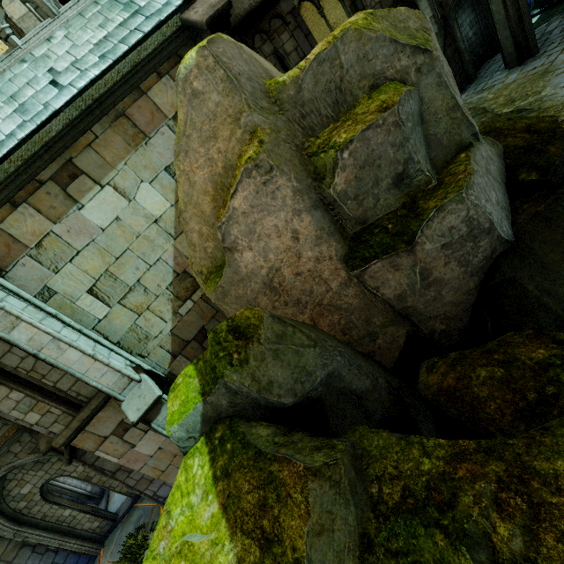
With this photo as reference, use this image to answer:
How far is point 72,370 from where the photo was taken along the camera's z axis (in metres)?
5.67

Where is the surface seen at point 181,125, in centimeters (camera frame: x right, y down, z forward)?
(-165, -258, 466)

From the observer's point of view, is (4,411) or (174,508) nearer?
(174,508)

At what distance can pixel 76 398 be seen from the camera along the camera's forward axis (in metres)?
6.49

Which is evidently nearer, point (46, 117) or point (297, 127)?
point (297, 127)

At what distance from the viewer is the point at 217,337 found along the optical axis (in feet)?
12.2

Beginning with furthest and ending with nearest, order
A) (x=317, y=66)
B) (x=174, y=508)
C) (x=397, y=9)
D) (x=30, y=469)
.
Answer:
1. (x=30, y=469)
2. (x=397, y=9)
3. (x=317, y=66)
4. (x=174, y=508)

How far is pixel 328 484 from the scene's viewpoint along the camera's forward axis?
2451 millimetres

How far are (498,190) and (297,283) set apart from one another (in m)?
3.55

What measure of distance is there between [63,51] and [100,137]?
1.76 meters

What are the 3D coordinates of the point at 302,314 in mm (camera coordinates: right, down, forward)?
(365, 567, 4973)

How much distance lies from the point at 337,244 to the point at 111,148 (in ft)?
16.9

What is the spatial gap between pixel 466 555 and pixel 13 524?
40.8 ft

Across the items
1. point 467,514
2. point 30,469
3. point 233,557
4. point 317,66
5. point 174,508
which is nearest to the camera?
point 467,514

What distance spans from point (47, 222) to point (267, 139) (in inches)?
190

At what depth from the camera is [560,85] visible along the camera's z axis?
11297 mm

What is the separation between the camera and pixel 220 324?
3.78m

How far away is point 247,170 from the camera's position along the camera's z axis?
4098 millimetres

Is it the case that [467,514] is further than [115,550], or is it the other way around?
[115,550]

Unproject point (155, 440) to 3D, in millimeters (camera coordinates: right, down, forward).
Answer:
(-3335, 4172, 7438)

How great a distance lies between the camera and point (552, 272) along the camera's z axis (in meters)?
4.19

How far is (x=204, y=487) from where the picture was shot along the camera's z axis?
9.95 ft

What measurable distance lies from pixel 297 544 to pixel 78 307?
6.25 metres
